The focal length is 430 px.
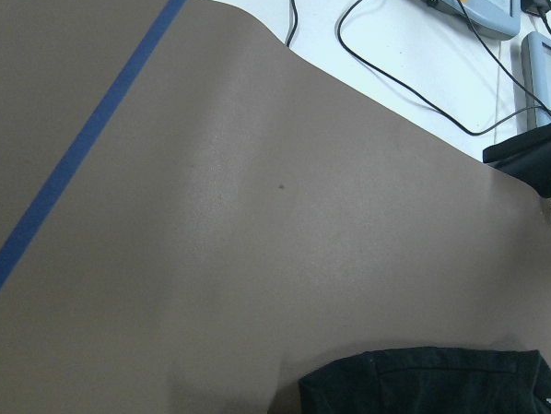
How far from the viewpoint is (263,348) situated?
249 mm

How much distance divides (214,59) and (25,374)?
227mm

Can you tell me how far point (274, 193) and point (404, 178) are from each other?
116 mm

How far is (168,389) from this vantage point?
0.22m

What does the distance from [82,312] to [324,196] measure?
17.0 centimetres

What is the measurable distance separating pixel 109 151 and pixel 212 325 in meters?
0.12

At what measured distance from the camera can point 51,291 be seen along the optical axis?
21.8cm

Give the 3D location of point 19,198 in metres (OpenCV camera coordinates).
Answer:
(-0.135, -0.004, 0.228)

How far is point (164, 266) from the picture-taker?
24.4cm

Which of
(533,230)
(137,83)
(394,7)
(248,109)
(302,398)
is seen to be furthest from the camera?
(394,7)

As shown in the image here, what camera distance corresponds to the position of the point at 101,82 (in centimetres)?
27.0

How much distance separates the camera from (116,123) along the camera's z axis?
264 mm

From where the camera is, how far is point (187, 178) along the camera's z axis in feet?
0.88

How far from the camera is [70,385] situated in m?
0.21

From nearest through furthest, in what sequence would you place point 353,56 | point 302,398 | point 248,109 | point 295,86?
point 302,398 → point 248,109 → point 295,86 → point 353,56

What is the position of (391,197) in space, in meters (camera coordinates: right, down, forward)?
(0.089, -0.007, 0.328)

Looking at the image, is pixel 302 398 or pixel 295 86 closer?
pixel 302 398

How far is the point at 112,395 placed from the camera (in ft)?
0.69

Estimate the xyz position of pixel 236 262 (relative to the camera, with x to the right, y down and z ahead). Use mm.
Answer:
(-24, 34, 262)

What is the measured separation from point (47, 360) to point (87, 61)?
178 mm

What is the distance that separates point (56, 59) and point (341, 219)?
0.687 ft

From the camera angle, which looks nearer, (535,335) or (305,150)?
(305,150)

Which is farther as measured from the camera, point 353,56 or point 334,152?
point 353,56
